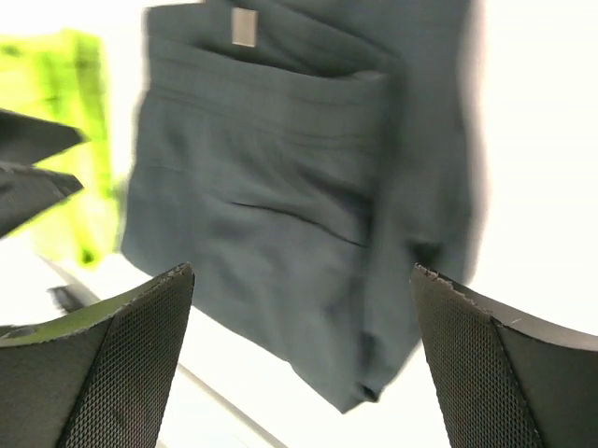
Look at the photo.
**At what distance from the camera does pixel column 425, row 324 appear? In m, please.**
About 0.136 meters

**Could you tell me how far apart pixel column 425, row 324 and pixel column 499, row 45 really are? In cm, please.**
About 15.5 centimeters

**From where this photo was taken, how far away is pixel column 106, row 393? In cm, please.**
About 8.7 centimeters

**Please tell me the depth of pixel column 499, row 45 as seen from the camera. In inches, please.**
About 7.4 inches

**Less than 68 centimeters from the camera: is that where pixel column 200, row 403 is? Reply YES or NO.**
YES

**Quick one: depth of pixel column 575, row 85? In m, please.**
About 0.174 meters

